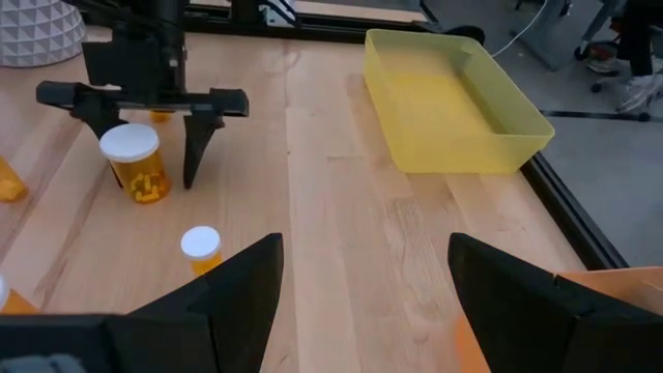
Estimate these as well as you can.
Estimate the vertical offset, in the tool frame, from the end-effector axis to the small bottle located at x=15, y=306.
86 mm down.
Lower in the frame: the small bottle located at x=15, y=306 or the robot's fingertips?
The small bottle located at x=15, y=306.
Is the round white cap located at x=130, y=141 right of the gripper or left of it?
Left.
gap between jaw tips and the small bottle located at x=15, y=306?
236 mm.
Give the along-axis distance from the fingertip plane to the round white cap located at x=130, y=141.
187 mm.
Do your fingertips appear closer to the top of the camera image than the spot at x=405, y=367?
Yes.
